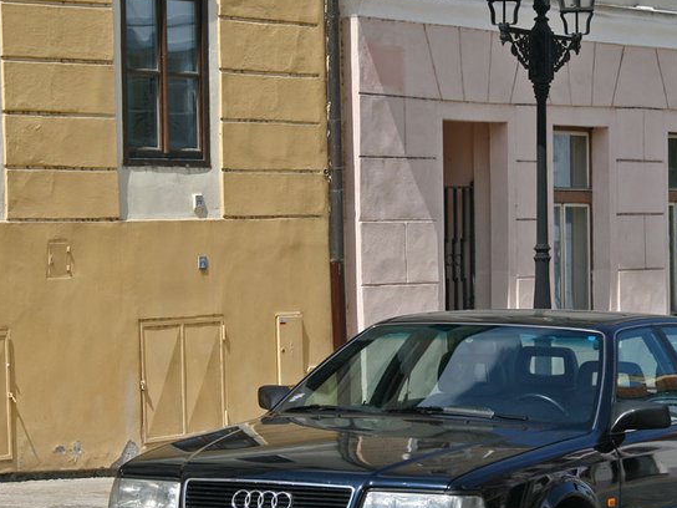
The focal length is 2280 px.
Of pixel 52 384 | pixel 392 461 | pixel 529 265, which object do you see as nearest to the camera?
pixel 392 461

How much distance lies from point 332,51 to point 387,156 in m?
1.10

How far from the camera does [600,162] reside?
23.3 meters

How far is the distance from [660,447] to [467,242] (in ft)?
39.3

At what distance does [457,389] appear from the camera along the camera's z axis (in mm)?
9986

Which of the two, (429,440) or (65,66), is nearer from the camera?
(429,440)

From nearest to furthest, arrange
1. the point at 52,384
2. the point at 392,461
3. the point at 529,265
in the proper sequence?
1. the point at 392,461
2. the point at 52,384
3. the point at 529,265

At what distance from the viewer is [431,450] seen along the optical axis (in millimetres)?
9106

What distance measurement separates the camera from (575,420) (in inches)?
382

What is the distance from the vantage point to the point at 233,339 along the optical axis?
19.2 m

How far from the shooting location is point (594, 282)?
23.5 meters

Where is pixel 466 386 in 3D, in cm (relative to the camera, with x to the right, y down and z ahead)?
(56, 58, 998)

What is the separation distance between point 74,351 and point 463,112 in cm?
519

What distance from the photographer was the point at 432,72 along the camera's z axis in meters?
20.9

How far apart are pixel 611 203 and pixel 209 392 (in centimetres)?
600

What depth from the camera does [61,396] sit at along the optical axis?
17738mm

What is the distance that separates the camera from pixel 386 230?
20.4 m

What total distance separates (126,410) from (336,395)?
8141mm

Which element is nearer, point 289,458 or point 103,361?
point 289,458

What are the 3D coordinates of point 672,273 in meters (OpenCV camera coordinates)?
(3.63, 0.21, 24.63)

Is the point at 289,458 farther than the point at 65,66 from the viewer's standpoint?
No

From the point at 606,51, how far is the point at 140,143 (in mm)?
6297

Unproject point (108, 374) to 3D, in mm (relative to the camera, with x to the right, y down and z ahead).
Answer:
(-1817, 952, 18117)
